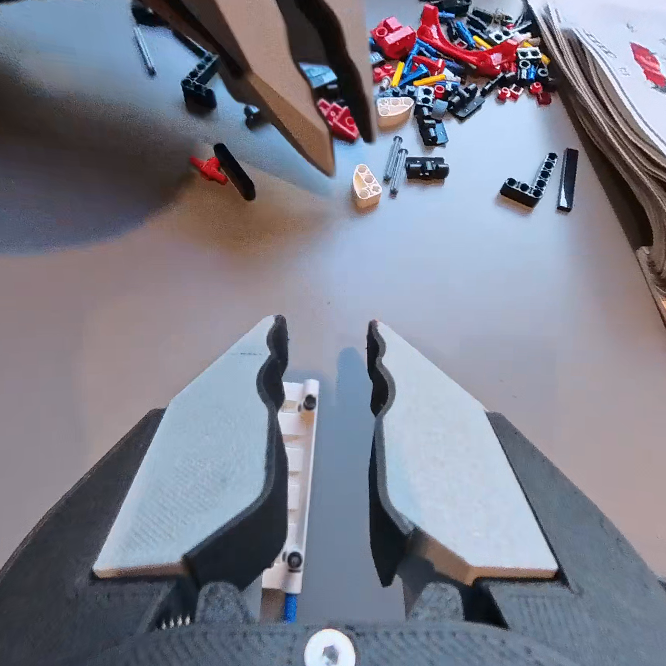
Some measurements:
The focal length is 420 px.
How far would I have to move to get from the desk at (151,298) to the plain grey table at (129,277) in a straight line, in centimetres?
around 2 cm

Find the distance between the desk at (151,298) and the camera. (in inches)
around 9 in

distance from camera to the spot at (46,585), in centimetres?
around 6 cm

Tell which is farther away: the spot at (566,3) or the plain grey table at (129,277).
the spot at (566,3)

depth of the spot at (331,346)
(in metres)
around 0.22 m

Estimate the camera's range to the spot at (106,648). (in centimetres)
around 5 cm

